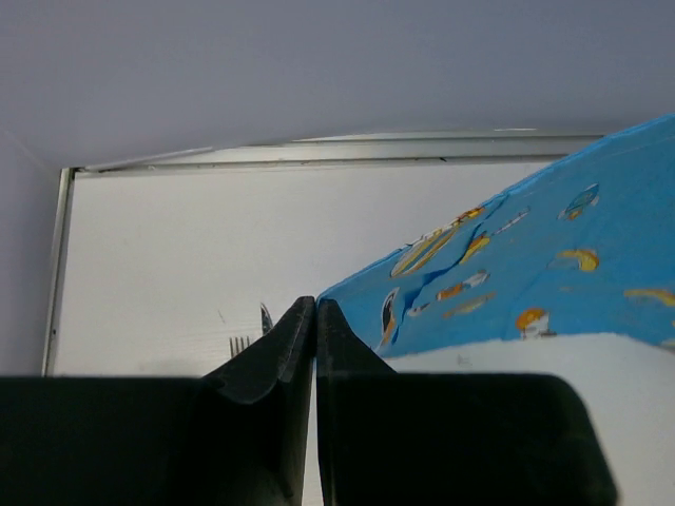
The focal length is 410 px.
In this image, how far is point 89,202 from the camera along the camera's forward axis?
528mm

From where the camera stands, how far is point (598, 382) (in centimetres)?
49.4

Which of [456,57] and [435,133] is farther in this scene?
[435,133]

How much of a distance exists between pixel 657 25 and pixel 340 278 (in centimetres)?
40.7

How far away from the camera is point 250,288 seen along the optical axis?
0.508m

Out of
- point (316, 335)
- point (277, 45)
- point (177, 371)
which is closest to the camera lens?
point (316, 335)

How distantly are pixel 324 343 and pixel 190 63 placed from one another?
398 mm

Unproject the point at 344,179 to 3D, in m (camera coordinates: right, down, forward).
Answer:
(0.015, -0.106, 0.547)

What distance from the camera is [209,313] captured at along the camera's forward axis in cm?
49.9

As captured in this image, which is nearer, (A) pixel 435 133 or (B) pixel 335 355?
(B) pixel 335 355

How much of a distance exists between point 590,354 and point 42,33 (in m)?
0.667

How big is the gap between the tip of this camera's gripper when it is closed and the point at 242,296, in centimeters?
37.2

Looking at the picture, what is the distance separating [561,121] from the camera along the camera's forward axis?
0.553m

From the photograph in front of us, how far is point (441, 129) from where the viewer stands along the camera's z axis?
55.9cm

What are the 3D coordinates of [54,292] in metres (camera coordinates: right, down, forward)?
(-0.343, 0.041, 0.502)

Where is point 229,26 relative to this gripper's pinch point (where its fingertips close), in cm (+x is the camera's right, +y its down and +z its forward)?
(-8.6, -22.2, 21.1)

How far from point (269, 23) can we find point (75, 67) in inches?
7.92

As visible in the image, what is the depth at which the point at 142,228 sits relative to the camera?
0.522 metres

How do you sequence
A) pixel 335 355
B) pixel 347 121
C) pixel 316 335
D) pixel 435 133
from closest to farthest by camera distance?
pixel 335 355 → pixel 316 335 → pixel 347 121 → pixel 435 133

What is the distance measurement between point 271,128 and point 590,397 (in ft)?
1.688

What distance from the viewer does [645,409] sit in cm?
48.9

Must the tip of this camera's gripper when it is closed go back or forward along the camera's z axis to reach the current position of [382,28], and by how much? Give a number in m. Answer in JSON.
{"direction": "forward", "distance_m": 0.223}

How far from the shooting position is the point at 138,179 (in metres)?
0.538

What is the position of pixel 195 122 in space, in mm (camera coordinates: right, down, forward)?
(-169, -168, 504)

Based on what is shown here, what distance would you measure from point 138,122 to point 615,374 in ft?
2.157

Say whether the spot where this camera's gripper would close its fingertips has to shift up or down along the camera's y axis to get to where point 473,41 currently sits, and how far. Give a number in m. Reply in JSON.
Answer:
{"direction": "up", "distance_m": 0.227}

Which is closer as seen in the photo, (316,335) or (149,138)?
(316,335)
